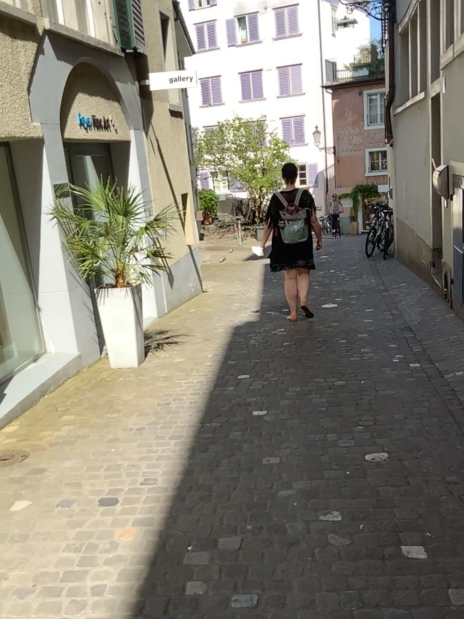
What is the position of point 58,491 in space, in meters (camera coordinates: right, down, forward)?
(-0.86, 0.90, 3.31)

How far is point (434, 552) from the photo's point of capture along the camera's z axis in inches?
99.6

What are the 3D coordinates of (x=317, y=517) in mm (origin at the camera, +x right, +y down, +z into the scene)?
(370, 902, 2870)

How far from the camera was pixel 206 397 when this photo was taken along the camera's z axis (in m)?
4.72

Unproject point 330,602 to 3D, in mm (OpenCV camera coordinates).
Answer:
(339, 1014, 2272)

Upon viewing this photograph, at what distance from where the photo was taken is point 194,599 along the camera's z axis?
7.71ft

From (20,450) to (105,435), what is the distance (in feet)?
1.62

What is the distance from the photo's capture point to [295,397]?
4.61 metres

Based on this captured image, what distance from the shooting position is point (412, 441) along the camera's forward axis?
3.64 m

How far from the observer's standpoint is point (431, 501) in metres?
2.93

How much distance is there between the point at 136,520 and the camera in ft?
9.69

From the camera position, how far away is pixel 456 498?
2.94 metres

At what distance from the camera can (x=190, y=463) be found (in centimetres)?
355
